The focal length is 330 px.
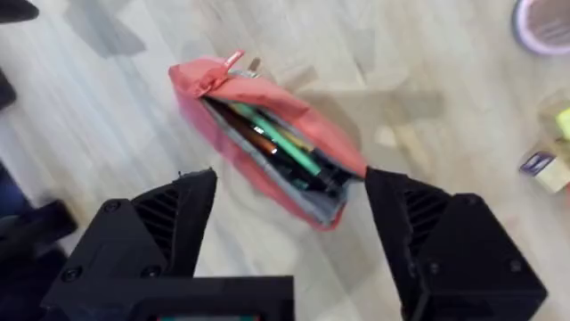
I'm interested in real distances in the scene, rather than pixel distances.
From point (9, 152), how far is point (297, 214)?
1.245 feet

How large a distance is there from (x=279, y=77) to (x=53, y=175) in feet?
1.03

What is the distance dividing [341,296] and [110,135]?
1.162ft

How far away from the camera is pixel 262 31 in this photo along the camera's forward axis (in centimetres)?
36.3

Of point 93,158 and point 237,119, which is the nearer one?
point 237,119

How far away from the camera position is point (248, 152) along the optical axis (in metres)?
0.31

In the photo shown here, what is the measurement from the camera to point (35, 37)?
1.248 feet

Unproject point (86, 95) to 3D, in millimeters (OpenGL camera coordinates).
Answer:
(-243, 72, -391)

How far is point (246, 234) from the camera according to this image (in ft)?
1.36

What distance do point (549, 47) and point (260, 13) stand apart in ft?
0.99

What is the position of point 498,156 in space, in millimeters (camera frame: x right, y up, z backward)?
(240, -1, -373)

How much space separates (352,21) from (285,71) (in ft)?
0.30

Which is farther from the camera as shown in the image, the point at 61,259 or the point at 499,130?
the point at 61,259

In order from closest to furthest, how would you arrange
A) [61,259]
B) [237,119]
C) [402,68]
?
[237,119]
[402,68]
[61,259]

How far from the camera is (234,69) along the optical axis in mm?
371

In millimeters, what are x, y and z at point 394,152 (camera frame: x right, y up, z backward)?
(124, 3, -380)

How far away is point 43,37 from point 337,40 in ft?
1.12

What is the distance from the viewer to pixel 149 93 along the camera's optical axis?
385 mm

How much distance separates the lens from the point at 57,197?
0.42 metres

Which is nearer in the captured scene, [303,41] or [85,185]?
[303,41]

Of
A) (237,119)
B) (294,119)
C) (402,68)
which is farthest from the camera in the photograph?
(402,68)

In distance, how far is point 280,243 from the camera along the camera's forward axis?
41.3 cm

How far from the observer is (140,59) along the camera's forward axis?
378 mm
